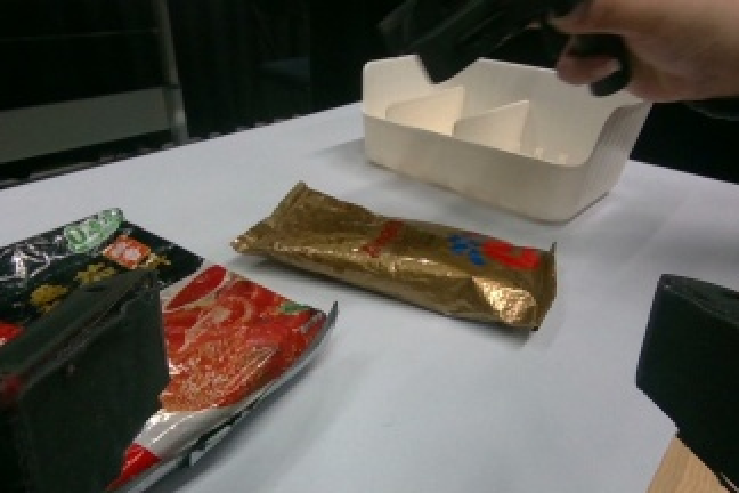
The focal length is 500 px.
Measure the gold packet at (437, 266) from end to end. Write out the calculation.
Actual size ≈ 19.3 cm
Endpoints: (268, 219), (553, 298)
Size in pixels = √((553 − 268)² + (298 − 219)²) = 296 px
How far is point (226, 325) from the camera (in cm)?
21.8
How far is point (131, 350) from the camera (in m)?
0.073
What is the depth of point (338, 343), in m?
0.270
